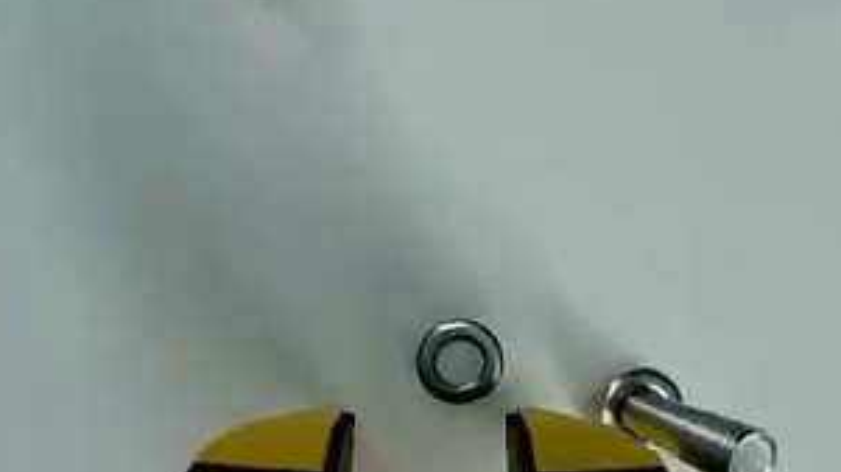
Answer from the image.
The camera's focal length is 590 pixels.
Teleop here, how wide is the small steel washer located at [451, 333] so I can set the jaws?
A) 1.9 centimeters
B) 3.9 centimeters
A
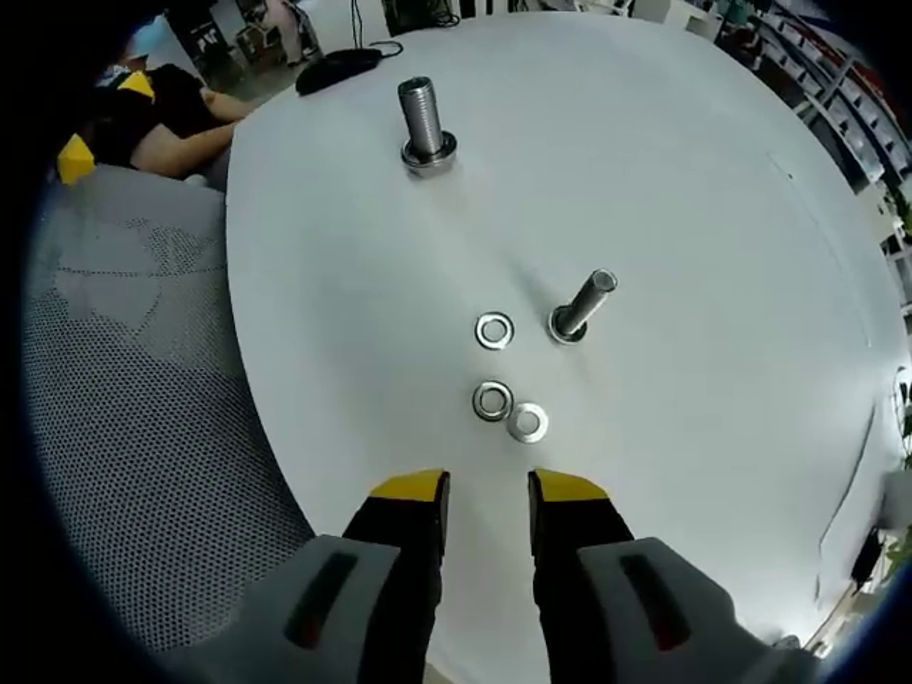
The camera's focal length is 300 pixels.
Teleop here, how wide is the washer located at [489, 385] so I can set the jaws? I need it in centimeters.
1.9 centimeters.
